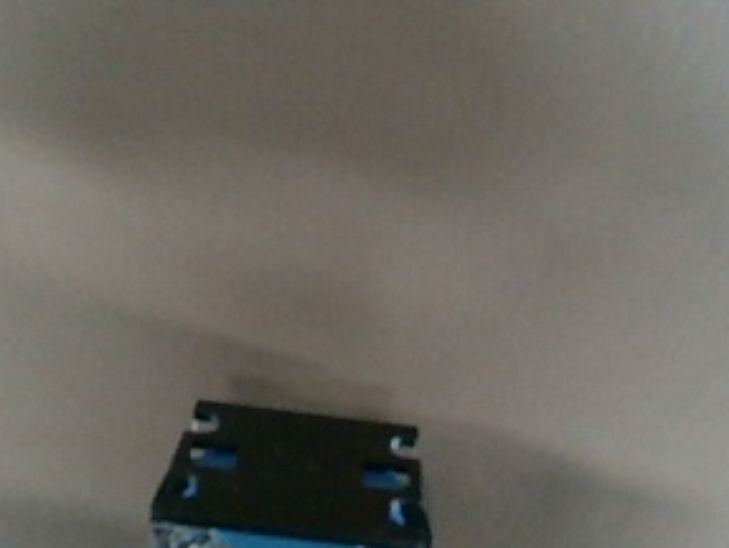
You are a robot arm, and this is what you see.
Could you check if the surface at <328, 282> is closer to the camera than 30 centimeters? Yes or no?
yes

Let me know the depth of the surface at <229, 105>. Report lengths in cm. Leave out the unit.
13.5

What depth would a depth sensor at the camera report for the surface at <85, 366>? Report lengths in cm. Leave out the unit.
15.2

